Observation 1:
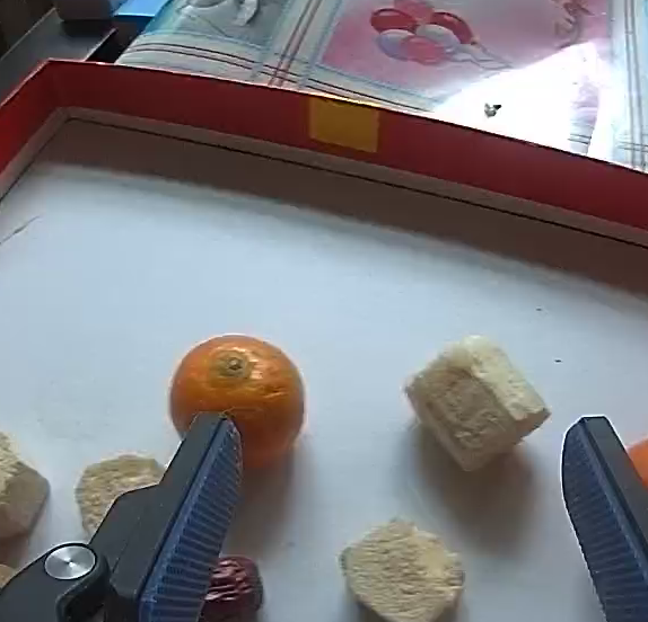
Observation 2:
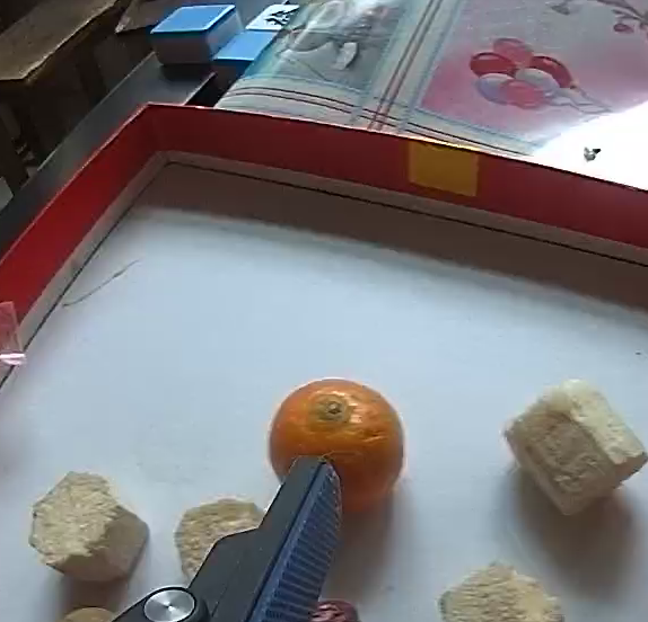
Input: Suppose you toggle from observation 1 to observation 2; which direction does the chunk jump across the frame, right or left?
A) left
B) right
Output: B) right
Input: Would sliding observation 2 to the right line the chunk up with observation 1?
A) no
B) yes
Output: A) no
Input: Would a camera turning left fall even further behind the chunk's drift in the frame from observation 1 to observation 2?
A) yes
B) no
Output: A) yes
